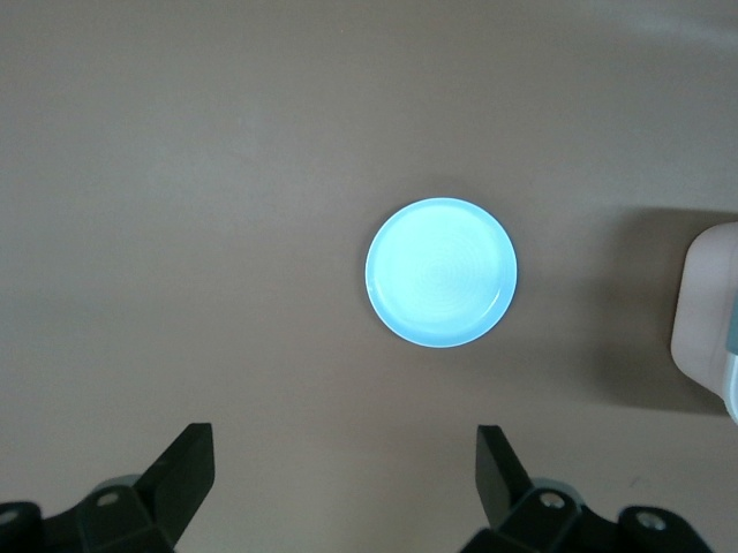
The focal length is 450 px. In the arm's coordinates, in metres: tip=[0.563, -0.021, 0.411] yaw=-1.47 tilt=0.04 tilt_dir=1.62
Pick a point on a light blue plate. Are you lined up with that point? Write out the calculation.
Light blue plate: pixel (442, 265)
Going straight down, the gripper lands at: (378, 303)
Gap right in the image ≈ 0.081 m
Gap up in the image ≈ 0.046 m
Image right, in the arm's axes = (cos(yaw), sin(yaw)) = (cos(-1.47), sin(-1.47)) = (0.101, -0.995)
Image up, in the arm's axes = (-sin(yaw), cos(yaw)) = (0.995, 0.101)
Move = gap right × image right + gap up × image up = 0.081 × (0.101, -0.995) + 0.046 × (0.995, 0.101) = (0.054, -0.076) m
Target = tip + move = (0.563, -0.021) + (0.054, -0.076) = (0.617, -0.097) m
Distance to move = √(0.054² + (-0.076)²) = 0.093 m
Lined up (within 0.02 m)? 0.093 ≥ 0.02, so no
